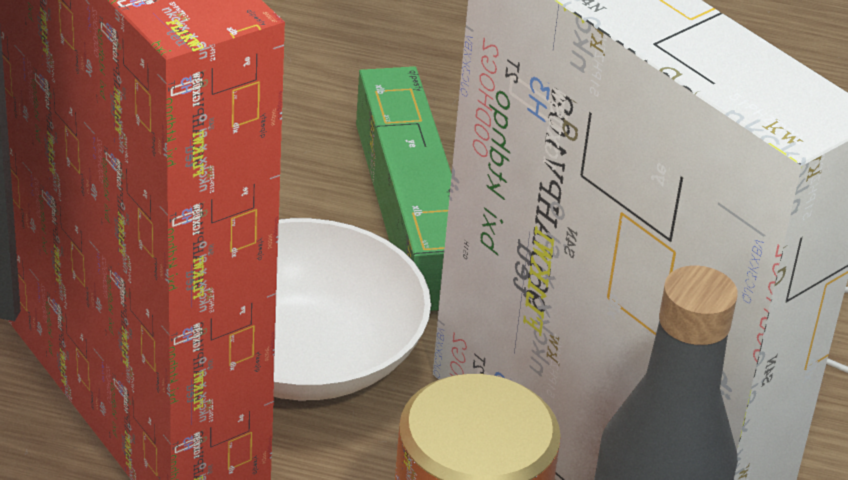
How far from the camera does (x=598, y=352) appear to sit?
40.63 inches

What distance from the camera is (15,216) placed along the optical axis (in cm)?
110.1

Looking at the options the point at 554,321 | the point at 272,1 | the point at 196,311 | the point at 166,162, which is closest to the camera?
the point at 166,162

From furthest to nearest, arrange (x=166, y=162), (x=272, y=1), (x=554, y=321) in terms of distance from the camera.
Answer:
(x=272, y=1) > (x=554, y=321) > (x=166, y=162)

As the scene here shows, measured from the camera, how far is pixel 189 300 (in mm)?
969

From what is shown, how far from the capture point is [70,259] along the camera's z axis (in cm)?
105.2

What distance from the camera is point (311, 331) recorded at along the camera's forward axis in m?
1.174

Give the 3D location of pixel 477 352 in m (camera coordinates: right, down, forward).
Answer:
(0.028, 0.059, 1.116)

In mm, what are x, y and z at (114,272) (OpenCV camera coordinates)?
(-146, 15, 1007)

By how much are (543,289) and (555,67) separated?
127mm

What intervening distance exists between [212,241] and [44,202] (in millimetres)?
139

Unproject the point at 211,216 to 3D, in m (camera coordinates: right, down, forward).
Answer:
(-0.094, -0.010, 0.946)

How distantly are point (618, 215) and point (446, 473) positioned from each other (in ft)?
0.467

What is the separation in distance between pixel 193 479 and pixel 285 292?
175mm

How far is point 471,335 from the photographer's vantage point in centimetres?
111.4

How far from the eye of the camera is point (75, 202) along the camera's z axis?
1.020 metres

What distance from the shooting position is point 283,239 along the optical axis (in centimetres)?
119.2

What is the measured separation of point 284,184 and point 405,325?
162 millimetres

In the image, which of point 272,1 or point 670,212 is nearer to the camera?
point 670,212

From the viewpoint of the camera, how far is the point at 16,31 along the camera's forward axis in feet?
3.319

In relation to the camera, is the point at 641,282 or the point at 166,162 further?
the point at 641,282

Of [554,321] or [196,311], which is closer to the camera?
[196,311]

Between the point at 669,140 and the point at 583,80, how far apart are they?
5.4 cm
